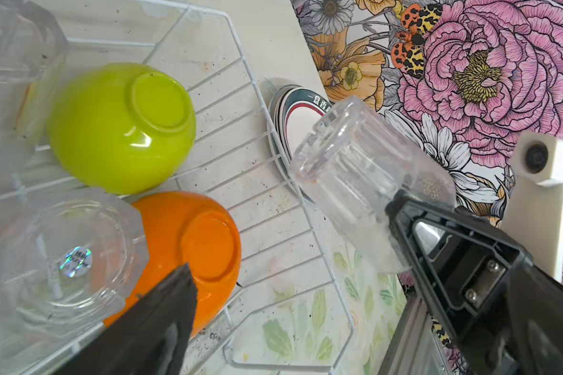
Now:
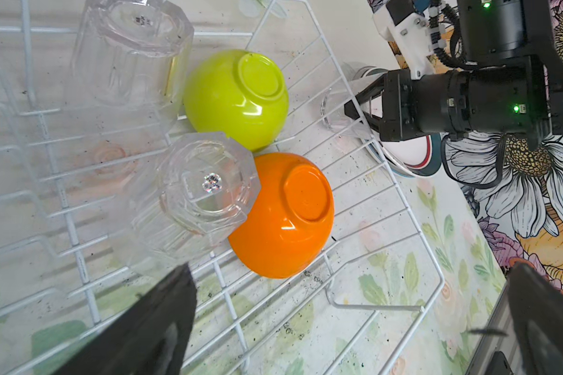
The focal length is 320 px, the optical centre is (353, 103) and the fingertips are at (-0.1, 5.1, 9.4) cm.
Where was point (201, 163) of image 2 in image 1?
[63, 234]
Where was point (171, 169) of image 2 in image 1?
[11, 252]
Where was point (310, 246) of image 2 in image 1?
[210, 305]
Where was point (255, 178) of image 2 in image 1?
[141, 240]
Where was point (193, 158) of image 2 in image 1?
[49, 228]
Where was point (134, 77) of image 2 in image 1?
out of view
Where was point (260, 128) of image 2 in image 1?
[155, 163]
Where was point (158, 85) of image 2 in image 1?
[3, 121]
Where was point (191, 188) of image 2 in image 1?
[43, 273]
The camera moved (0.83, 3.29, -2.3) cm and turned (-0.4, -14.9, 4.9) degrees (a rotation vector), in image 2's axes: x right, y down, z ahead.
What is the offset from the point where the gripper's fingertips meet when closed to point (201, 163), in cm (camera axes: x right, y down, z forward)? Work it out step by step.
Match in image 1: (63, 234)
Lens distortion: small
With the camera's turn undone = (63, 234) rotated by (0.4, 14.9, -4.9) degrees = (198, 227)
Parallax in y = 227 - 163 = 64 px
Pixels from centre = 227 - 103 = 124 px
Depth = (focal length * move down - pixels from centre * move ahead) / parallax = (320 * 3.29 - 124 * (-2.3)) / 64 = (1052.8 - (-285.2)) / 64 = 1338 / 64 = 20.9 cm
Right of the camera: about -9.9 cm
Down from the camera: about 3.7 cm
Offset = (right, down, depth) - fingertips = (-9.9, 3.7, 20.9) - (-0.1, 5.1, 9.4) = (-9.8, -1.4, 11.5) cm
Between the fingers? no
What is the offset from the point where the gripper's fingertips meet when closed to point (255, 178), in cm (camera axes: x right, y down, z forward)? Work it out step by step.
Match in image 1: (141, 240)
Lens distortion: small
With the camera's turn undone = (141, 240) rotated by (0.4, 14.9, -4.9) degrees = (256, 234)
Parallax in y = 234 - 178 = 56 px
Pixels from centre = 234 - 103 = 131 px
Depth = (focal length * move down - pixels from centre * move ahead) / parallax = (320 * 3.29 - 131 * (-2.3)) / 56 = (1052.8 - (-301.3)) / 56 = 1354.1 / 56 = 24.2 cm
Right of the camera: about -7.4 cm
Down from the camera: about 5.3 cm
Offset = (right, down, depth) - fingertips = (-7.4, 5.3, 24.2) - (-0.1, 5.1, 9.4) = (-7.3, 0.2, 14.8) cm
Between the fingers? no
